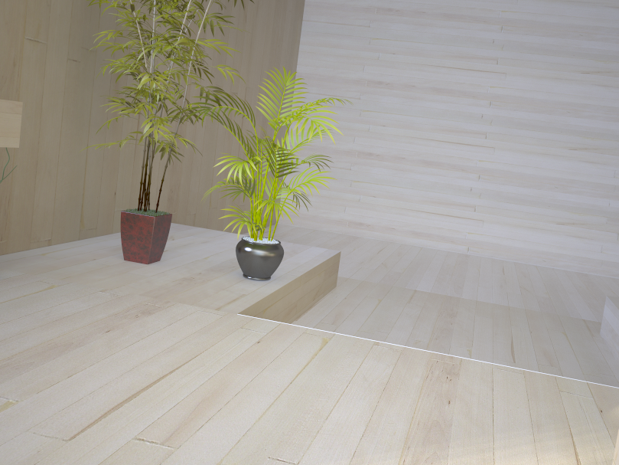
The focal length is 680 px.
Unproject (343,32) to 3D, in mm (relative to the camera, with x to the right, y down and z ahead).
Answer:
(387, -2244, 7530)

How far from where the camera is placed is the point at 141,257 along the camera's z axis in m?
3.67

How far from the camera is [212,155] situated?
229 inches

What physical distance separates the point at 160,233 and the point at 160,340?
1.32 m

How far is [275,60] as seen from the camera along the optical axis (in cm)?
698

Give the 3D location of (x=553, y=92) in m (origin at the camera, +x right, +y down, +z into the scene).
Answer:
(2.58, -1.48, 7.02)

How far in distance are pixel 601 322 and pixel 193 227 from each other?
121 inches

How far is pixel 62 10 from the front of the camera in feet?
11.8

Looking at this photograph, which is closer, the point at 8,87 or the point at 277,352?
the point at 277,352

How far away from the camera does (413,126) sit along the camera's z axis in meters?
7.44

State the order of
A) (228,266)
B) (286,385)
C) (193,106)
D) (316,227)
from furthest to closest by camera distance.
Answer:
(316,227) → (193,106) → (228,266) → (286,385)

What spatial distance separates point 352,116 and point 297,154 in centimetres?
78

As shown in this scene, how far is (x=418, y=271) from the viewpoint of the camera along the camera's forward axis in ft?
19.6

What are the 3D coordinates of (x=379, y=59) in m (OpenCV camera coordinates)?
(0.78, -1.93, 7.46)

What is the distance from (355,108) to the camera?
299 inches

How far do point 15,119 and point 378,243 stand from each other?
5122mm

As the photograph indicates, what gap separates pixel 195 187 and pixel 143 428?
3.95 m

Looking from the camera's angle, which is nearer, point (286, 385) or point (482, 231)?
point (286, 385)

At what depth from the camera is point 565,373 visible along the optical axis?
139 inches

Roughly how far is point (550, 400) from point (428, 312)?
2.20 metres

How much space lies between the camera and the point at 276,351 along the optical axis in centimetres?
249

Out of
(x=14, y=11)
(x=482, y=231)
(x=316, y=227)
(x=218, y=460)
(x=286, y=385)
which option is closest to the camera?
(x=218, y=460)

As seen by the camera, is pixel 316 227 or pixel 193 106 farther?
pixel 316 227
